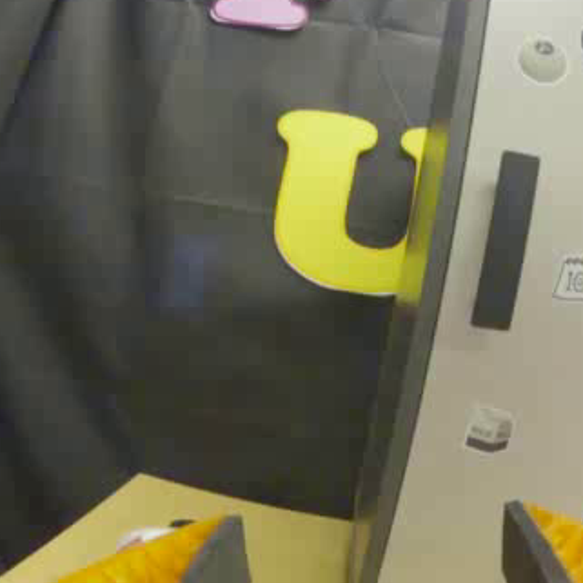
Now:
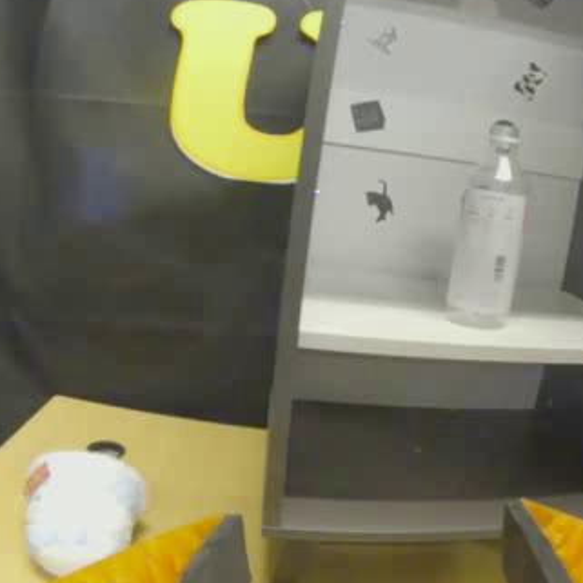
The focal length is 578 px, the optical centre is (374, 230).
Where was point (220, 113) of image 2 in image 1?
[323, 225]
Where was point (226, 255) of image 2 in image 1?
[324, 358]
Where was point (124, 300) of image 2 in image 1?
[221, 392]
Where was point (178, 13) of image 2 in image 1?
[285, 123]
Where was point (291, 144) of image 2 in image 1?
[391, 258]
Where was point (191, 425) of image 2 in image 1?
[277, 513]
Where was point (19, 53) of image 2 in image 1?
[128, 148]
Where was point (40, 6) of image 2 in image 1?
[150, 104]
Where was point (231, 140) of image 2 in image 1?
[333, 252]
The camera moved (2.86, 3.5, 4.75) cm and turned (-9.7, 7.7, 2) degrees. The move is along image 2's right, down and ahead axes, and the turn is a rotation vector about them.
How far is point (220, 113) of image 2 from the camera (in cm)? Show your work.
Same point in image 1: (323, 225)
Lens distortion: too large to triangulate
Depth ≈ 83.4 cm
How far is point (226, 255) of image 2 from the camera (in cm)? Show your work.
Same point in image 1: (324, 358)
Lens distortion: too large to triangulate
Depth ≈ 86.0 cm
